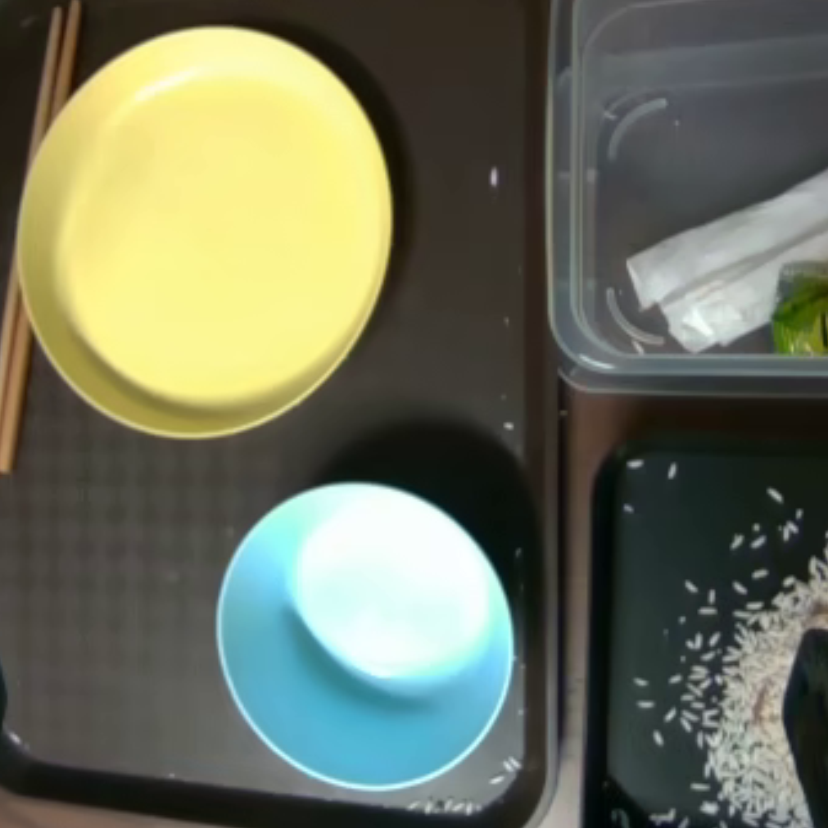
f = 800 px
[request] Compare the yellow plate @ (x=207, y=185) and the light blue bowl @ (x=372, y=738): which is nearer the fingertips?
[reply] the light blue bowl
